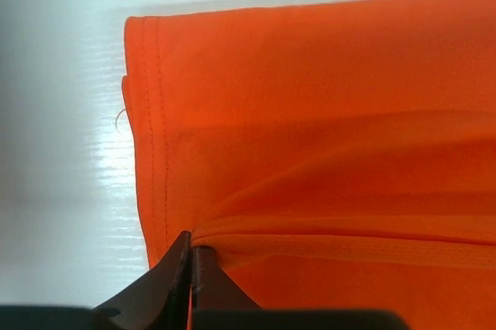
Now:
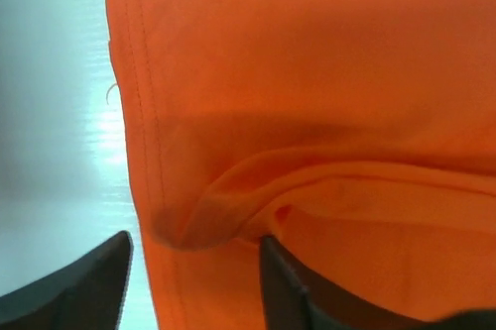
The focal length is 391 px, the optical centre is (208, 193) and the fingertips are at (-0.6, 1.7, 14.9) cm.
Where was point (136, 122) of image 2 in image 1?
[146, 144]
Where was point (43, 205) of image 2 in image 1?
[51, 220]
